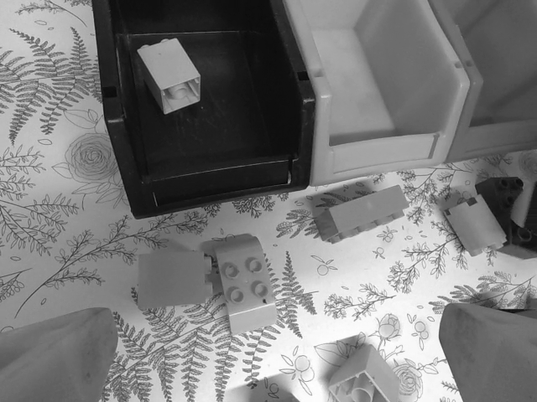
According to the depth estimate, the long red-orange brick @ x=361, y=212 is 0.236 m from the camera.
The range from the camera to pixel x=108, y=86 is 0.174 m.
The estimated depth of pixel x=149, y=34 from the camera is 0.278 m.
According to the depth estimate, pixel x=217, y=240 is 0.239 m from the camera.
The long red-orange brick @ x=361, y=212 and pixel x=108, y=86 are 0.179 m apart.
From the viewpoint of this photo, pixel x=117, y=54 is 0.184 m away.
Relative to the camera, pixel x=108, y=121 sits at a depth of 0.168 m.
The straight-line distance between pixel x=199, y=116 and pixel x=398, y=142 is 0.157 m.
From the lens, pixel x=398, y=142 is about 0.245 m away.
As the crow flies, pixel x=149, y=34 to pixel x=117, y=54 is 0.114 m.
